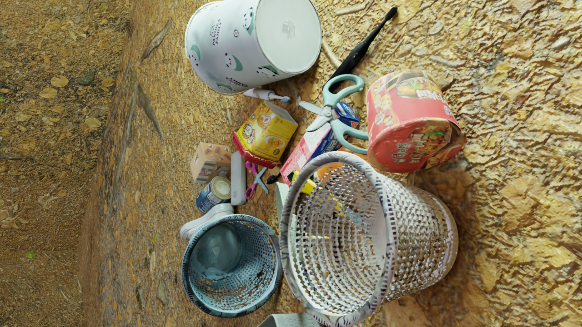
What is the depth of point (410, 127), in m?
0.567
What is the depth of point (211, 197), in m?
1.155
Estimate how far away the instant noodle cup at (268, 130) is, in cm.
97.0
